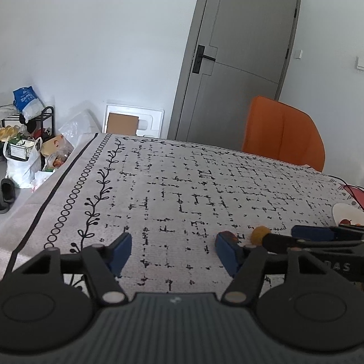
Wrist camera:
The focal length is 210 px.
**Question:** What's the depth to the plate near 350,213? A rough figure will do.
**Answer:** Around 317 millimeters

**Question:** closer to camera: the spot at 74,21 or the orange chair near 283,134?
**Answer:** The orange chair near 283,134

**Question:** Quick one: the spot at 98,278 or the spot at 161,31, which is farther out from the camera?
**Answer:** The spot at 161,31

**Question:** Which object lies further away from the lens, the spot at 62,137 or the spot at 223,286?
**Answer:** The spot at 62,137

